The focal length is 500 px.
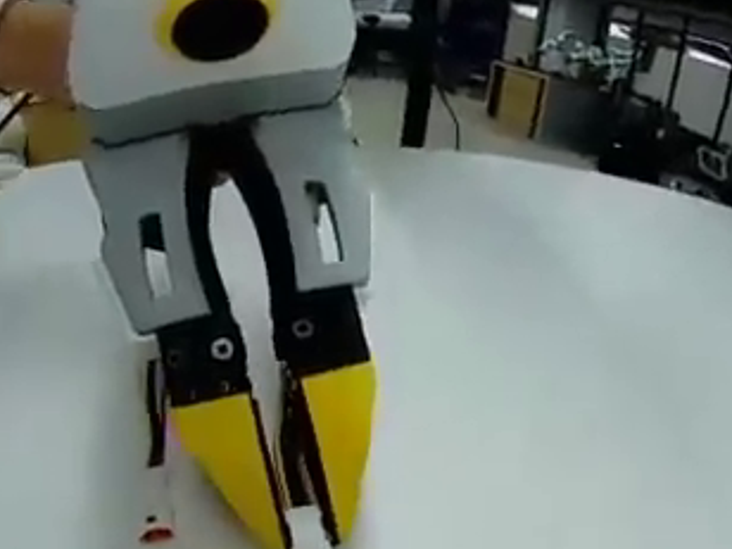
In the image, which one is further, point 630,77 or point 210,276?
point 630,77

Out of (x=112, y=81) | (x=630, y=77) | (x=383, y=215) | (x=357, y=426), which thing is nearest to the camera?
(x=112, y=81)

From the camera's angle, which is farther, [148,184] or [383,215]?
[383,215]

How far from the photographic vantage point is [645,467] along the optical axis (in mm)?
178

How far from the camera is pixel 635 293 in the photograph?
32.6 centimetres

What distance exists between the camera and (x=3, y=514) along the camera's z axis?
12.1 cm

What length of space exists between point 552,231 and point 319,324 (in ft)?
1.06

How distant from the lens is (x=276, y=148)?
142mm

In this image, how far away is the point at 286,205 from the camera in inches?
5.51

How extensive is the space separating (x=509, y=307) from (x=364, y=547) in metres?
0.17

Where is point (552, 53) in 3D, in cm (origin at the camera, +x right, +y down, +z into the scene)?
(176.9, -216.0, 419.8)

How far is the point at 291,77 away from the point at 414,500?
135 millimetres

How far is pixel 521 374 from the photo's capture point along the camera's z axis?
22.3cm

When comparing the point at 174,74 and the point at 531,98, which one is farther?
the point at 531,98

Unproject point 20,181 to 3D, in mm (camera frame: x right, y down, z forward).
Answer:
(-345, -115, 420)

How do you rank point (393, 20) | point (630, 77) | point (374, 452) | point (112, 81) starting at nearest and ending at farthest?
1. point (112, 81)
2. point (374, 452)
3. point (393, 20)
4. point (630, 77)

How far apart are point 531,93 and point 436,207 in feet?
13.51

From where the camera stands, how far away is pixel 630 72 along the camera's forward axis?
12.948 ft

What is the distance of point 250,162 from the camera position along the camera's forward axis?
14.9 centimetres

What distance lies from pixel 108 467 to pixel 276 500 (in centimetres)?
7.2

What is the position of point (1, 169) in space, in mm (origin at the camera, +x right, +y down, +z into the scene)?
(-600, -214, 674)

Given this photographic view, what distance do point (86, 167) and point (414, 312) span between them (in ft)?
0.57

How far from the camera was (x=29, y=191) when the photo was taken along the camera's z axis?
1.293 feet
